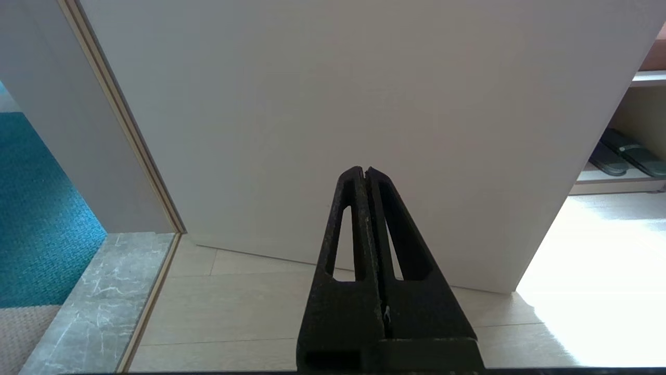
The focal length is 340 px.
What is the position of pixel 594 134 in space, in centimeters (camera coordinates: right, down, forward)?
(41.0, -9.4, 53.0)

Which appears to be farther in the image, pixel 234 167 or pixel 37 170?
pixel 37 170

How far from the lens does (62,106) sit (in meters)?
0.79

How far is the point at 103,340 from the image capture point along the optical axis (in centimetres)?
82.5

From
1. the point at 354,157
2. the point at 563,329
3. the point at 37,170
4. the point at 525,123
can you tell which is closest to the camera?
the point at 525,123

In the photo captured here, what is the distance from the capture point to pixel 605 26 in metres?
0.44

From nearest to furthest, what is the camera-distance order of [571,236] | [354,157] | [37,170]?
[354,157], [571,236], [37,170]

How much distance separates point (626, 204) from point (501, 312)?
668 mm

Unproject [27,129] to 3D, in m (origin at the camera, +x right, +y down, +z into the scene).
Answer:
(-1.471, -0.307, 1.614)

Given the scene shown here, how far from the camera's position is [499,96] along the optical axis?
53.4 cm

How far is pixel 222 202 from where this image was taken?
89.4cm

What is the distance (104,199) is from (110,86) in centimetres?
40.4

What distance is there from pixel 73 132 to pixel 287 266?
652 millimetres

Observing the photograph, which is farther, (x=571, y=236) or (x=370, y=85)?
(x=571, y=236)

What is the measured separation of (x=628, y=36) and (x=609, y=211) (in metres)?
0.89

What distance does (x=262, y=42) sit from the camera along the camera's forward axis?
0.58m

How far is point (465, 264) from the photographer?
2.614 feet

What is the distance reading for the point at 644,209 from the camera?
1.12m

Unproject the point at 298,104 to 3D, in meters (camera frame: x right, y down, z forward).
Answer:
(-0.068, -0.169, 0.642)

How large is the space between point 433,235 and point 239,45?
55.5 cm

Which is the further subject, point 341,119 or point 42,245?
point 42,245

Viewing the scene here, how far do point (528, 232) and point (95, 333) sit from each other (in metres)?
1.04

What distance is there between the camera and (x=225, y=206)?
90.1 centimetres
